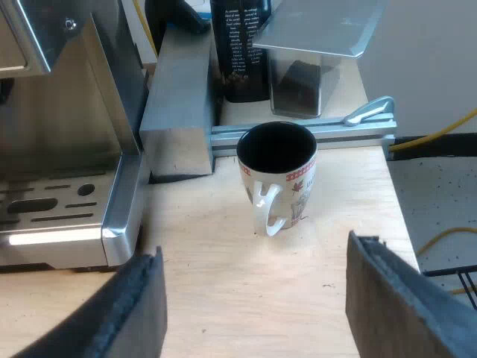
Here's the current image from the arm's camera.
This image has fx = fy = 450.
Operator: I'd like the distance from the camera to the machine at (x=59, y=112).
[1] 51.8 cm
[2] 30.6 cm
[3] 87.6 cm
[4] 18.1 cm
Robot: [1] 51.8 cm
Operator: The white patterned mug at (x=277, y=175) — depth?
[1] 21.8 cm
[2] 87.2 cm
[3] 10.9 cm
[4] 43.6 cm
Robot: [4] 43.6 cm
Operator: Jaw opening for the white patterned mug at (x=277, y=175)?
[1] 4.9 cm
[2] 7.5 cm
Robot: [2] 7.5 cm
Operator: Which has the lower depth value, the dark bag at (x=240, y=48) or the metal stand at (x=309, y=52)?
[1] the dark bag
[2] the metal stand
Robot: [2] the metal stand
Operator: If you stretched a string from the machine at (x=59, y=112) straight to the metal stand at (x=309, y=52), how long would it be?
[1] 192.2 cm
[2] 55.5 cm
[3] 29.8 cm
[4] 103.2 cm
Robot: [3] 29.8 cm
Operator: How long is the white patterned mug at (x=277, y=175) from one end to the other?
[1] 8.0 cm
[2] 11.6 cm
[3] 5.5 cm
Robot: [2] 11.6 cm
